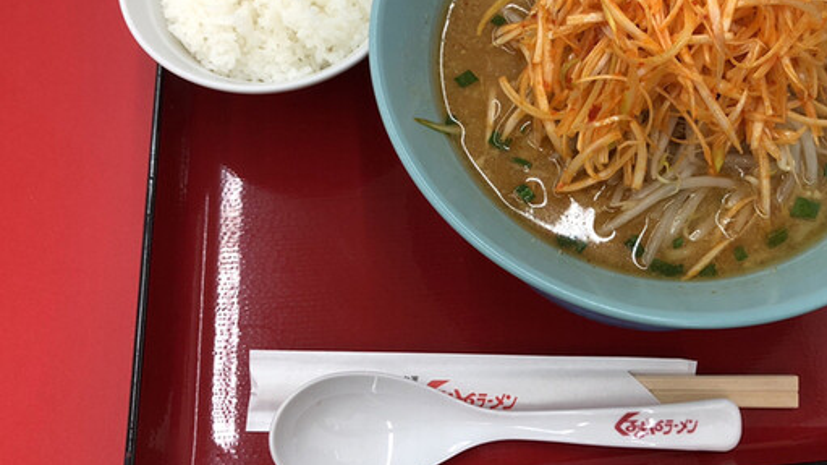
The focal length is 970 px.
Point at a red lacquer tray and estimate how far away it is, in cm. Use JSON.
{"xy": [416, 282], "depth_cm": 39.5}
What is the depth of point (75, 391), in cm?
38.3
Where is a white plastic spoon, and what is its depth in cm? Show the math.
Location: (445, 425)
Edge pixels: (271, 435), (740, 422)
Size in the image = sqrt((740 - 271)^2 + (435 - 422)^2) = 469 px
Actual size ≈ 17.6 cm
Distance from the camera = focal length * actual size / size in the image = 970 * 17.6 / 469 = 36.4 cm
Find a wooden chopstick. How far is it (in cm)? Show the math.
Location: (724, 388)
Edge pixels: (633, 376), (797, 391)
Size in the image = sqrt((797 - 633)^2 + (391 - 376)^2) = 165 px
Actual size ≈ 6.4 cm
Distance from the camera = focal length * actual size / size in the image = 970 * 6.4 / 165 = 37.6 cm
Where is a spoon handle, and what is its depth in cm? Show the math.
Location: (631, 425)
Edge pixels: (496, 425), (738, 425)
Size in the image = 738 - 496 = 242 px
Actual size ≈ 9.1 cm
Distance from the camera = focal length * actual size / size in the image = 970 * 9.1 / 242 = 36.5 cm
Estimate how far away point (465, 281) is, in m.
0.40
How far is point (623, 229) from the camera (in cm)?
37.4
